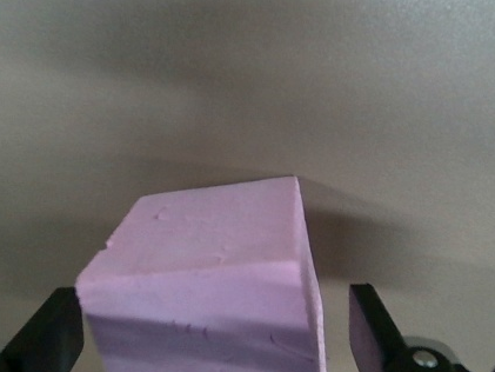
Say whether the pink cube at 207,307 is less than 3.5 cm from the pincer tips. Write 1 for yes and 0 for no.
0
